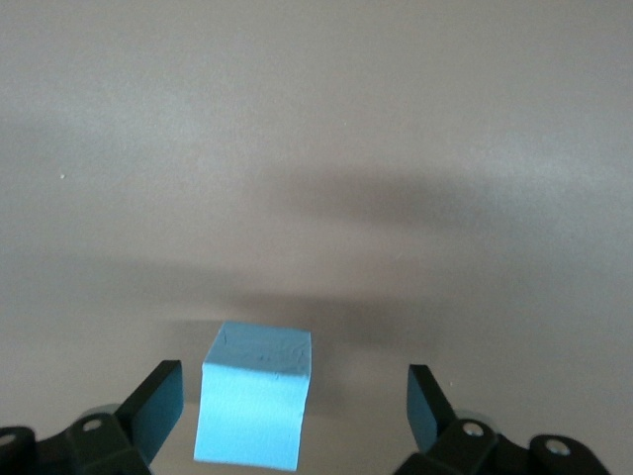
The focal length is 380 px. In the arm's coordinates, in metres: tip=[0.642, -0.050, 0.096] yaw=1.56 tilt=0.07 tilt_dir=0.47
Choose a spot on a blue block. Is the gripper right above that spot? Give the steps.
Blue block: pixel (255, 366)
Where the gripper would land: (299, 312)
Gap right in the image ≈ -0.023 m
Gap up in the image ≈ -0.011 m
Image right, in the arm's axes = (cos(yaw), sin(yaw)) = (cos(1.56), sin(1.56)) = (0.011, 1.000)
Image up, in the arm's axes = (-sin(yaw), cos(yaw)) = (-1.000, 0.011)
Move = gap right × image right + gap up × image up = -0.023 × (0.011, 1.000) + (-0.011) × (-1.000, 0.011) = (0.011, -0.023) m
Goal = tip + move = (0.642, -0.050) + (0.011, -0.023) = (0.653, -0.073) m
Distance to move = √(0.011² + (-0.023)²) = 0.025 m
Lined up (within 0.02 m)? 0.025 ≥ 0.02, so no
